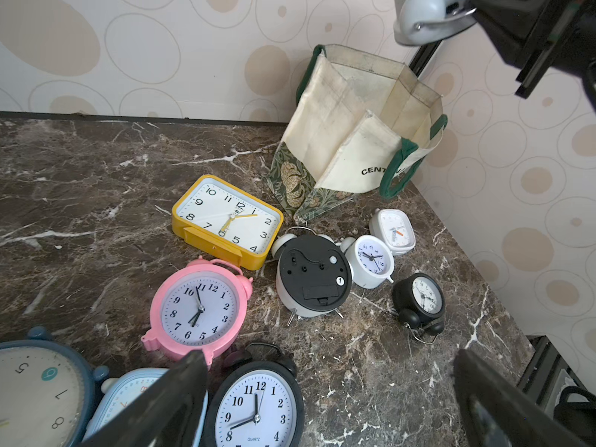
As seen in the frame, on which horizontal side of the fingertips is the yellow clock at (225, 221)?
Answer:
Left.
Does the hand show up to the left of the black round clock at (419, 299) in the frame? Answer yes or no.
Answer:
Yes.
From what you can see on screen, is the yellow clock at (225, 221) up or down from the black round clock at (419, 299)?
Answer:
Up.
